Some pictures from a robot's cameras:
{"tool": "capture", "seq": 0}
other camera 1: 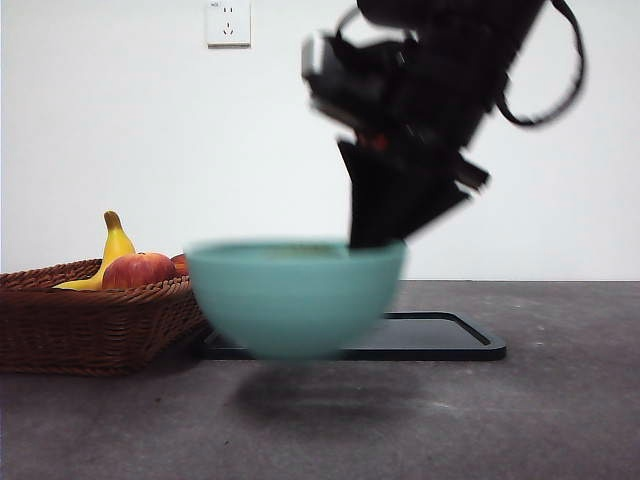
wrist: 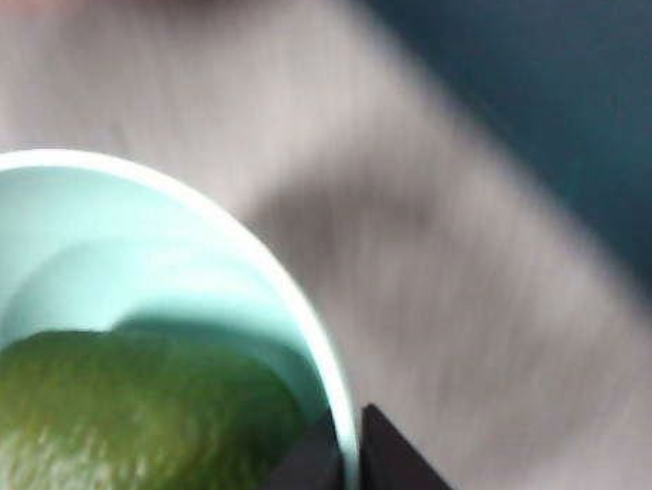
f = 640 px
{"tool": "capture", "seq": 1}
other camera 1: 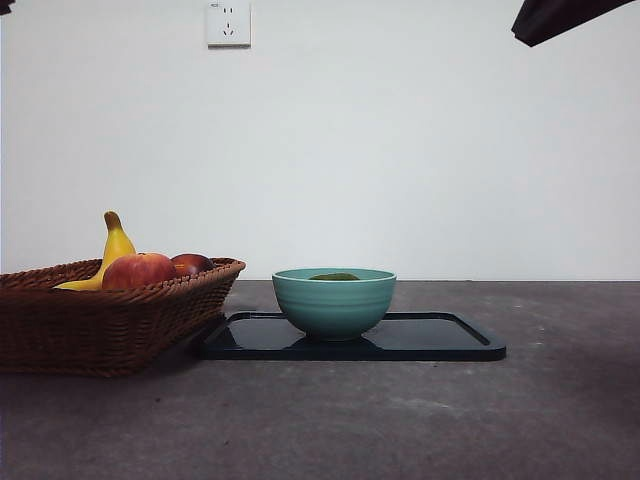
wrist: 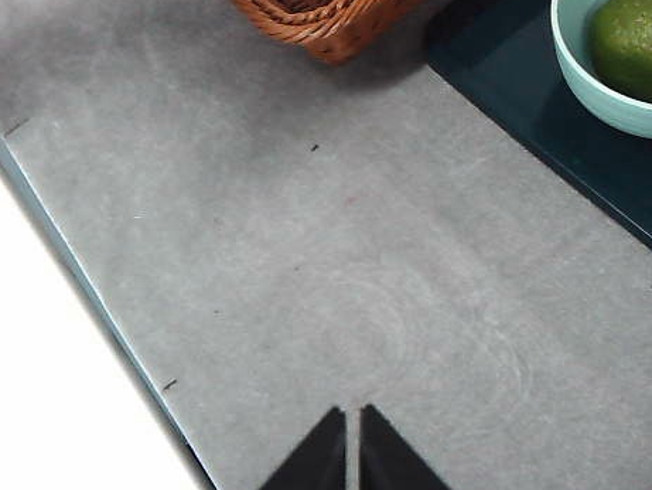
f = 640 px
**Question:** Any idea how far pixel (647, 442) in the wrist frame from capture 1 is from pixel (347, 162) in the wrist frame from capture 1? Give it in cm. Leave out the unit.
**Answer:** 21.2

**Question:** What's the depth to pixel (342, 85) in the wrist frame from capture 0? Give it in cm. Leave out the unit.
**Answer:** 20.8

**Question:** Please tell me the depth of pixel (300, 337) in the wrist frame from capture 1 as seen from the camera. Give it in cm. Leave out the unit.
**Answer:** 33.5

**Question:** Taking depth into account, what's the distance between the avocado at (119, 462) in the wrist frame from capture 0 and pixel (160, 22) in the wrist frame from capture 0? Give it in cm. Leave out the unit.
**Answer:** 15.7

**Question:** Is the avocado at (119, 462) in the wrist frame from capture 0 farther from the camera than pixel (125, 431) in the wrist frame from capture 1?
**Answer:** no

